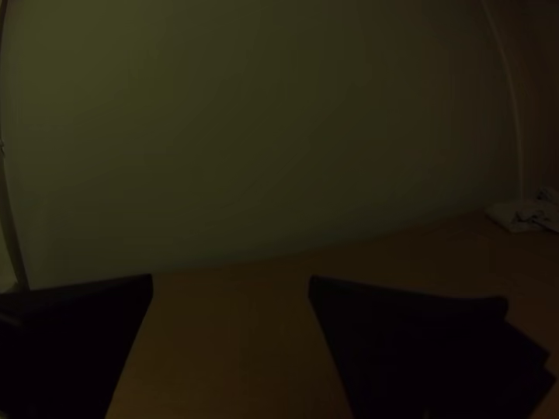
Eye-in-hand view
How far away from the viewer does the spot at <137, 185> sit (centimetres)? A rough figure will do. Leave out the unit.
51
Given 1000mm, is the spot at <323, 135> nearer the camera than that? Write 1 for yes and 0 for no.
1
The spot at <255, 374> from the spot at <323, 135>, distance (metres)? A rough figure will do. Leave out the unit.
0.49
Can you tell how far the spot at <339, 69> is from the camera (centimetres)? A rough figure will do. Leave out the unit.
56
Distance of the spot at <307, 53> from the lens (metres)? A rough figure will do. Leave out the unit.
0.53
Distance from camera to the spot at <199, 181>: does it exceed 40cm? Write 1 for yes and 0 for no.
1
